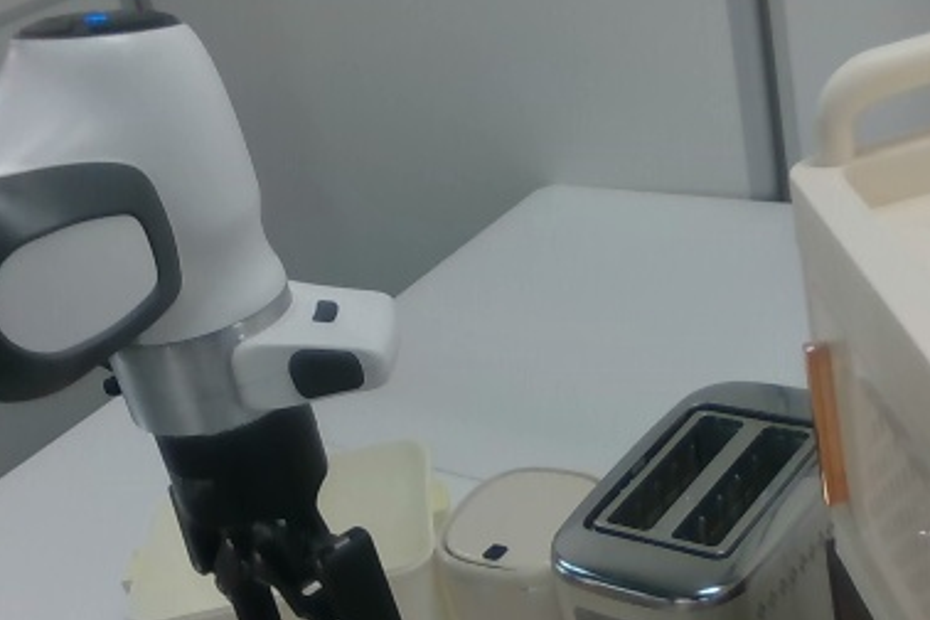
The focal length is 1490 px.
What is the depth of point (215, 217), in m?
0.625
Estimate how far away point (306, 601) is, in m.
0.721
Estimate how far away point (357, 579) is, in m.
0.698
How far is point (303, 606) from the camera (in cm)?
71.9
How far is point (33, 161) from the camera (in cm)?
57.1
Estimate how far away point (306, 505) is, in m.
0.706
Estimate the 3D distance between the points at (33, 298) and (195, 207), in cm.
8.6
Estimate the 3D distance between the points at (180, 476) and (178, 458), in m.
0.011
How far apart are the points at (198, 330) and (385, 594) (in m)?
0.155
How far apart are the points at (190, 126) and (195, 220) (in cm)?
3.8
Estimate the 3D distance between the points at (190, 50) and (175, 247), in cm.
8.0
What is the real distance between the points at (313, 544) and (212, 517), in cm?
4.9
